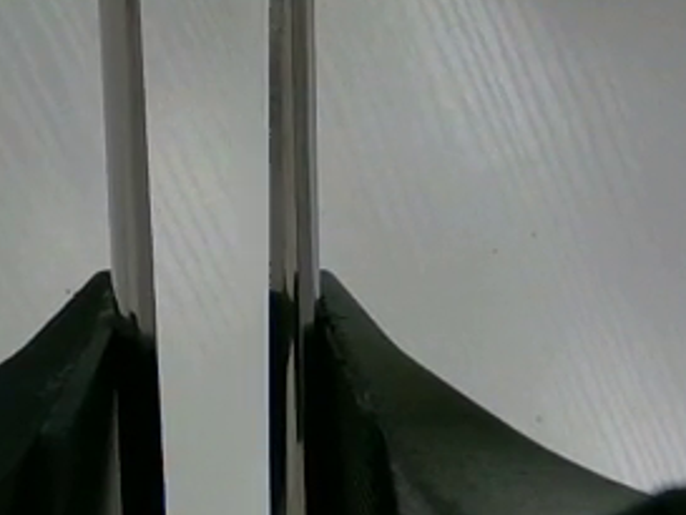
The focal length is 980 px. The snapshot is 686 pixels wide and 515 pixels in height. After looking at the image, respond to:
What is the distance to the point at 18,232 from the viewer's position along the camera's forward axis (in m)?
0.26

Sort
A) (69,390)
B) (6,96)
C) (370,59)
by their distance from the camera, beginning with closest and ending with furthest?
1. (69,390)
2. (6,96)
3. (370,59)

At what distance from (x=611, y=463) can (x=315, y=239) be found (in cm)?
13.3

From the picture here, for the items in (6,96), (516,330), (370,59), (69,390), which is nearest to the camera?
(69,390)

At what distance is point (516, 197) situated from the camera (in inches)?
11.77

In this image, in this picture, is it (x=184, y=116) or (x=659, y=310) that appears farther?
(x=659, y=310)

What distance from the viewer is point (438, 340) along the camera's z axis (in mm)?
310

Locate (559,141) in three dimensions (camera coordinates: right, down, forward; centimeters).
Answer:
(6.2, -3.4, 29.6)

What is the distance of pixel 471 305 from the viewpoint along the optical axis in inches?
12.13

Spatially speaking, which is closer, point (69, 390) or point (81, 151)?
point (69, 390)

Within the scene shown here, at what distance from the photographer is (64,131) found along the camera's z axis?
0.843 feet

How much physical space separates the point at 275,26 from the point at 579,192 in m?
0.11

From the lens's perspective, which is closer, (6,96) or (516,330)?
(6,96)

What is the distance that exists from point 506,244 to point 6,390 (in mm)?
224

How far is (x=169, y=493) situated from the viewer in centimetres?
30.5

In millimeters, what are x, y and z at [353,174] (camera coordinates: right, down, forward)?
(2, -24, 283)

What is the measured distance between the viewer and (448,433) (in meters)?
0.09

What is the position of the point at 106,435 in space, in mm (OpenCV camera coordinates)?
(-24, 18, 100)

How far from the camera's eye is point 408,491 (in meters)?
0.07

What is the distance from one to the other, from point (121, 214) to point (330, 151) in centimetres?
6.1

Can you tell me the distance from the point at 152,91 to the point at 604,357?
168 mm

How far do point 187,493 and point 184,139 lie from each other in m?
0.11

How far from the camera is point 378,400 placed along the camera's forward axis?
0.10 meters
